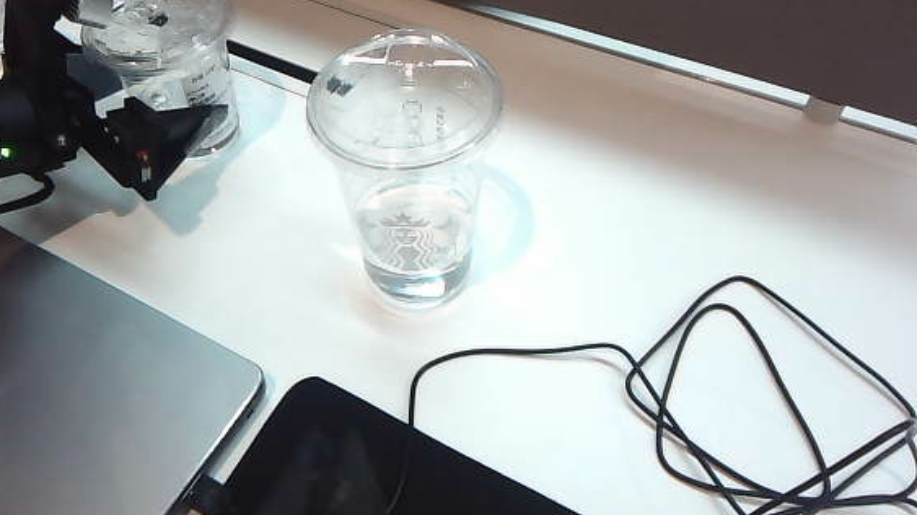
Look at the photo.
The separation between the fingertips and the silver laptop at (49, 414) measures 0.357 m.
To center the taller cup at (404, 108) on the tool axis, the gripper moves 0.003 m to the right and 0.074 m down.
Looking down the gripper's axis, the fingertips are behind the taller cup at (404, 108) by 0.253 m.
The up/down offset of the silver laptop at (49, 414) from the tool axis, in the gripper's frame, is 0.231 m down.
